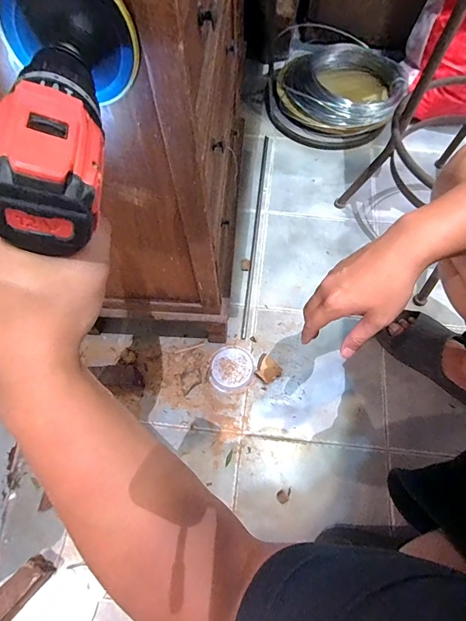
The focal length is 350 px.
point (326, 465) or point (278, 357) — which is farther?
point (278, 357)

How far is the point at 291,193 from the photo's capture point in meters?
1.017

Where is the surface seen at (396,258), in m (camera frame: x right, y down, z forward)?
(0.168, -0.051, 0.346)

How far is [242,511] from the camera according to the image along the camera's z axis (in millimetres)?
623

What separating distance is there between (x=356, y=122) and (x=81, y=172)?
3.597 ft

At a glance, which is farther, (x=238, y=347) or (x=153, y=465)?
(x=238, y=347)

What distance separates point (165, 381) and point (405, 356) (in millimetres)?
543

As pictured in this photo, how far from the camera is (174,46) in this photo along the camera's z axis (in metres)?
0.287

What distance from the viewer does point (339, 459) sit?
66.4cm

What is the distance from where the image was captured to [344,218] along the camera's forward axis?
96.4 centimetres

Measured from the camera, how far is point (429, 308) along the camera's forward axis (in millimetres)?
807

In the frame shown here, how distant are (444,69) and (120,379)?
1230 millimetres

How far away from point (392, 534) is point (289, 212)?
79.6 centimetres

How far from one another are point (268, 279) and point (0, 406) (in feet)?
2.351

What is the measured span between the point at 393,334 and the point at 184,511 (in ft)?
2.205

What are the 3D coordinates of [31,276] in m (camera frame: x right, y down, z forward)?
(-0.113, -0.018, 0.206)

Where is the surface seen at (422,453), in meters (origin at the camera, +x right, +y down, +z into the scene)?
(0.390, 0.294, 0.661)

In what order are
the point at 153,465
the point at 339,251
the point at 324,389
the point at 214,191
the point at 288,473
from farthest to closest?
the point at 339,251, the point at 324,389, the point at 288,473, the point at 214,191, the point at 153,465

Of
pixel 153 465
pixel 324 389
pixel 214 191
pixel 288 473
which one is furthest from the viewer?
pixel 324 389

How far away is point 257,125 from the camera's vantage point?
115.2 cm

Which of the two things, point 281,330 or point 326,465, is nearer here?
point 326,465

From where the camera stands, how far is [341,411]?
2.324ft

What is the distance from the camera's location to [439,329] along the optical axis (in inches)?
28.98
